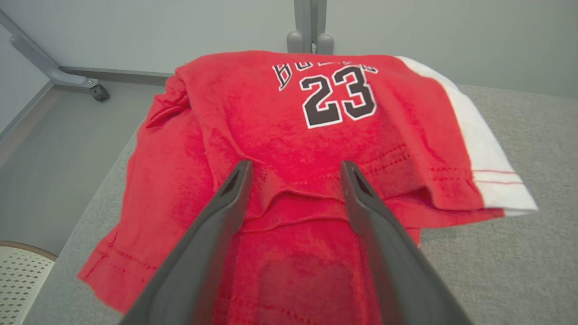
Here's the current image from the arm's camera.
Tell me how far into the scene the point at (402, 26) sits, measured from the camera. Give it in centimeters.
Around 41.2 centimeters

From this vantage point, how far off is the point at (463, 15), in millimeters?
Around 373 millimeters

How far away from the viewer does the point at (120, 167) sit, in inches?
Around 7.6 inches

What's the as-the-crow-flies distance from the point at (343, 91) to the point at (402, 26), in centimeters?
Around 39.2 centimeters

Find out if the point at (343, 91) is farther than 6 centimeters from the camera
Yes

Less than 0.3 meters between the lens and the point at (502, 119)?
Yes

